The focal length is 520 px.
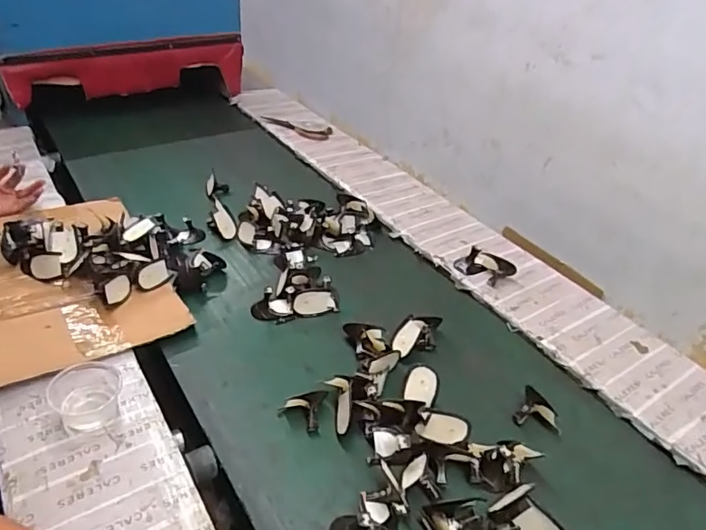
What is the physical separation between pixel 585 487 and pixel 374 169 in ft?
2.88

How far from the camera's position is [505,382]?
0.82m

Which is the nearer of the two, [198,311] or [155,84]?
[198,311]

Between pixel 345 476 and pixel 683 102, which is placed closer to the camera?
pixel 345 476

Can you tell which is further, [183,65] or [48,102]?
[183,65]

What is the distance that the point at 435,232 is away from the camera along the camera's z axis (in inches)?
44.15

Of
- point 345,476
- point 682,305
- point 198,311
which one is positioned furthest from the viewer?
point 682,305

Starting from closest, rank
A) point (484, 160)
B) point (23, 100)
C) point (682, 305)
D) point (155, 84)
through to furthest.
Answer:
point (23, 100), point (155, 84), point (682, 305), point (484, 160)

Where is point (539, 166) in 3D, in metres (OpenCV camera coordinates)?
(0.658, -0.349, 1.914)

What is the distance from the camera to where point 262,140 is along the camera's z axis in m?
1.43

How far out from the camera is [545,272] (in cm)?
105.2

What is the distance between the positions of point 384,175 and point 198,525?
3.070 feet

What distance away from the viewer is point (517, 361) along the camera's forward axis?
0.86 meters

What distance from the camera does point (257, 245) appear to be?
1.03m

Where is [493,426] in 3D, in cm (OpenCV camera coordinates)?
(19.8, 23.0, 76.2)

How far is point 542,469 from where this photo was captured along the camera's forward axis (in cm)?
70.3

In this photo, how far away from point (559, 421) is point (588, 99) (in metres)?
1.29

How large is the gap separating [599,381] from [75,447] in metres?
0.76

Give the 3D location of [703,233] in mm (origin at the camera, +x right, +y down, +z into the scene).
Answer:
(990, -88, 1566)

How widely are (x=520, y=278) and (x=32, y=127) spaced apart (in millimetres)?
1267

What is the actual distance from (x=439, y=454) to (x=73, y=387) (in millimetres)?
502

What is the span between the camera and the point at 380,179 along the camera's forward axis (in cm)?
129.2

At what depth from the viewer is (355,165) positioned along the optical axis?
135.8cm
